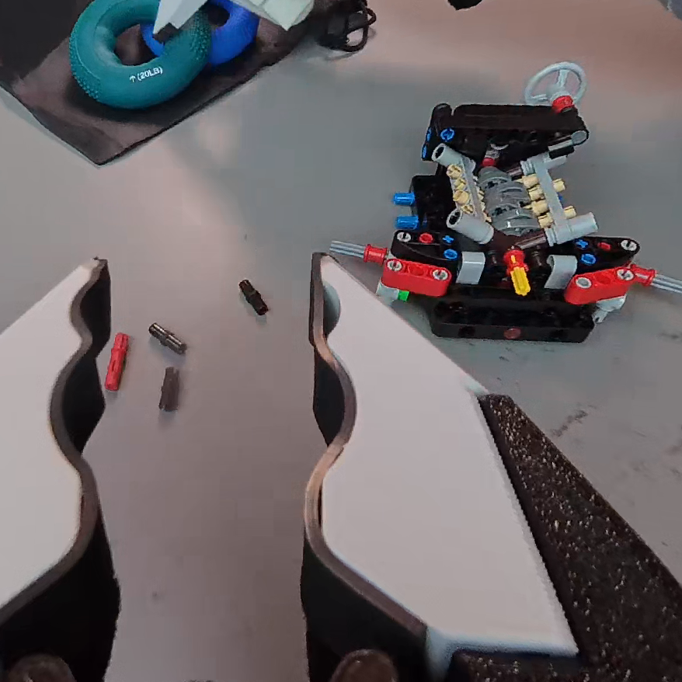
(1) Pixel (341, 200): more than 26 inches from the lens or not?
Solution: no
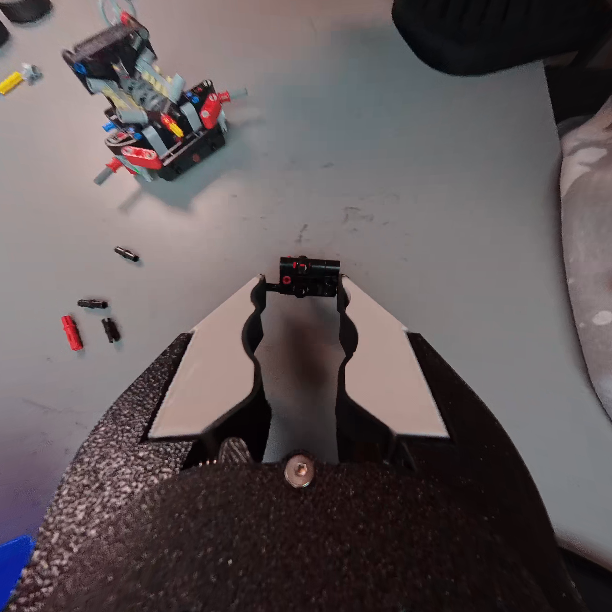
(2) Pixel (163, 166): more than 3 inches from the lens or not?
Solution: yes
